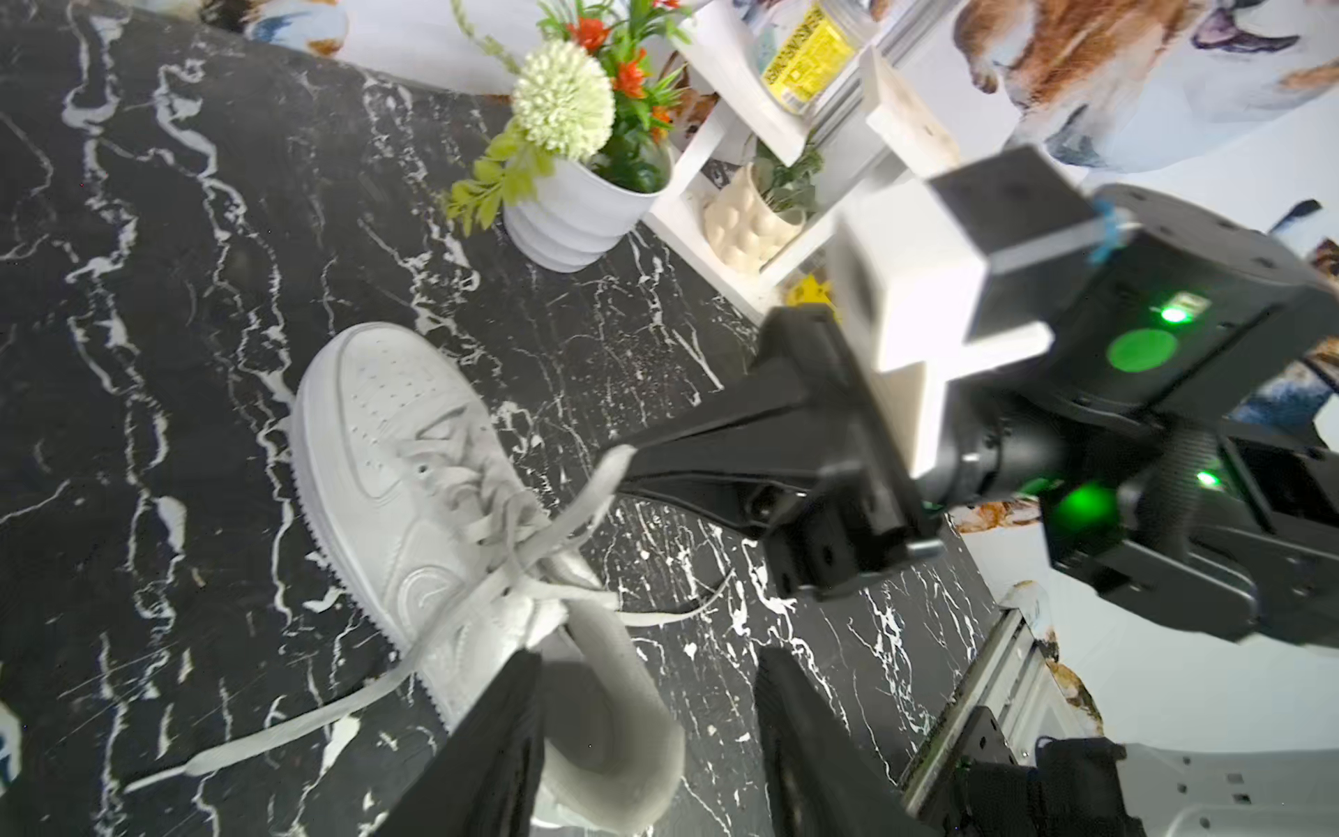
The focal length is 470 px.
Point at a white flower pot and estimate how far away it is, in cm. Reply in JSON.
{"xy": [746, 231], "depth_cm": 52.8}
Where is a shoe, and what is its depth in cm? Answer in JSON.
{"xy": [471, 579], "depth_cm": 20.9}
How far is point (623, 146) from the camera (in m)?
0.354
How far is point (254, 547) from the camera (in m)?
0.239
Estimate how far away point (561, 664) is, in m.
0.247
